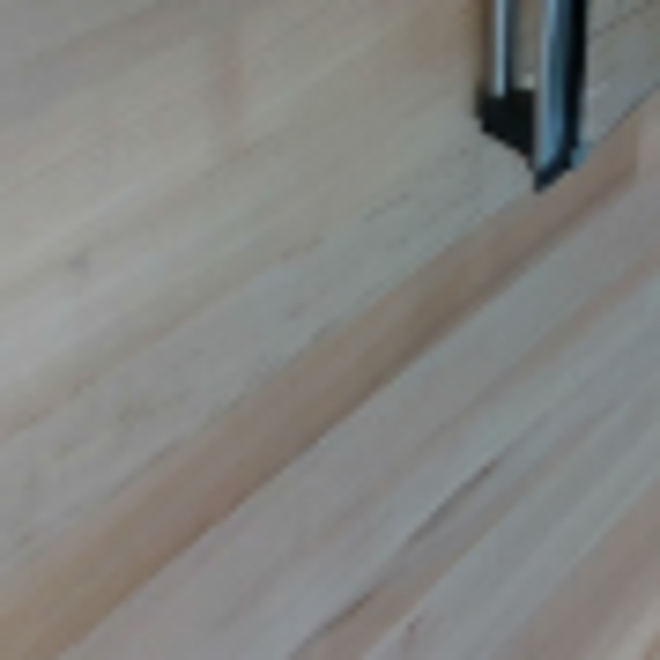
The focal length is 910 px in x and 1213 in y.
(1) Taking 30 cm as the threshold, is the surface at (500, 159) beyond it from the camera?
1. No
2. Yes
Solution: 2.
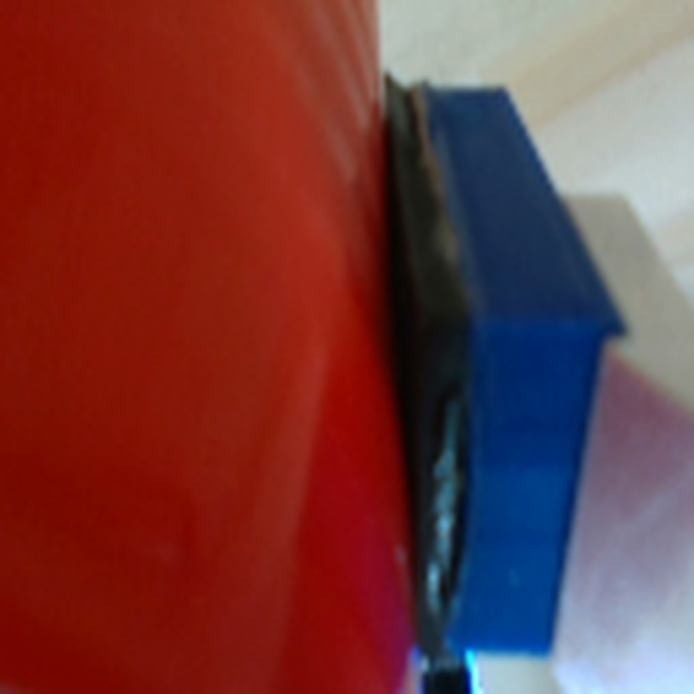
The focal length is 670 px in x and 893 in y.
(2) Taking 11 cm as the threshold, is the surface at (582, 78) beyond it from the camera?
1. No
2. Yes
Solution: 2.
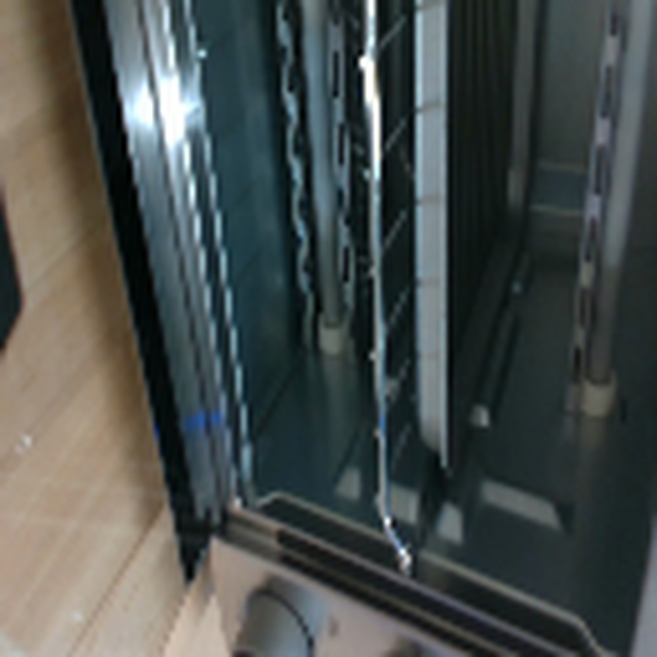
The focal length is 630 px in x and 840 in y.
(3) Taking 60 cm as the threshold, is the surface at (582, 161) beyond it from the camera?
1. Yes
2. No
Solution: 2.
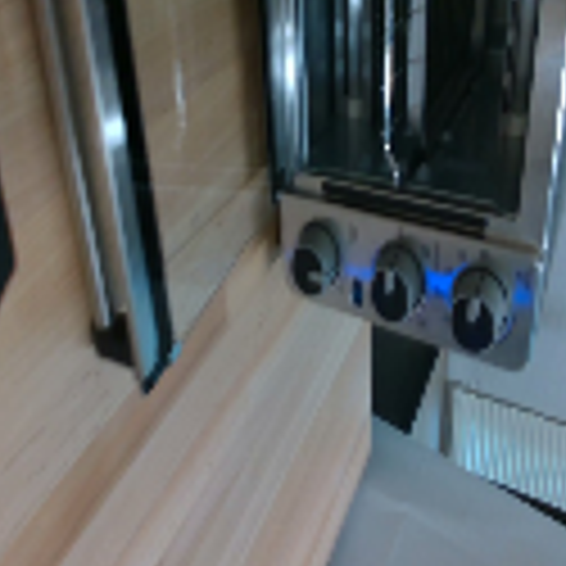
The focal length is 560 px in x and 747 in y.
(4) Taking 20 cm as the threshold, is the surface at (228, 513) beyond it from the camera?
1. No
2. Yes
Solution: 2.
